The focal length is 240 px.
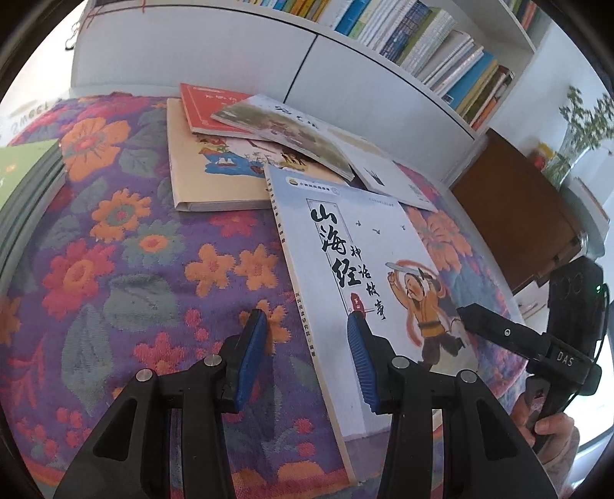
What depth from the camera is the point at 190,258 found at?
12.3 cm

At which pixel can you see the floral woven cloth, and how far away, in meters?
(126, 268), 0.100 meters

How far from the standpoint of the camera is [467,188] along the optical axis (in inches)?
21.17

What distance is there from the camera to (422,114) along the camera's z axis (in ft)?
1.415

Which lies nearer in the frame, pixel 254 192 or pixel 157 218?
pixel 157 218

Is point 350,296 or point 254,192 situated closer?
point 350,296

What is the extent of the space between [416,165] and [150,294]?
0.624 m

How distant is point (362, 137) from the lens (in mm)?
436

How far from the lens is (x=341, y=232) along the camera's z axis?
0.179 m

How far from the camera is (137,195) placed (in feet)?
0.428

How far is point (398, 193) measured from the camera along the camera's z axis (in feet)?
0.942

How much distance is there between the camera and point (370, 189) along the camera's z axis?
25.5 centimetres

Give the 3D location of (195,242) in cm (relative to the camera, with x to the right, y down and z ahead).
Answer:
(-6.7, -0.5, 13.1)

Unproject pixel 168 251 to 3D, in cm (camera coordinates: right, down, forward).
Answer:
(-7.9, 0.1, 11.9)

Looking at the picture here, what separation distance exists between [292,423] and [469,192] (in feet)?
2.238

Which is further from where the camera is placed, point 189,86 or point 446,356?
point 189,86

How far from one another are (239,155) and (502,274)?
558 mm

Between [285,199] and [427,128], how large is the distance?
1.619ft
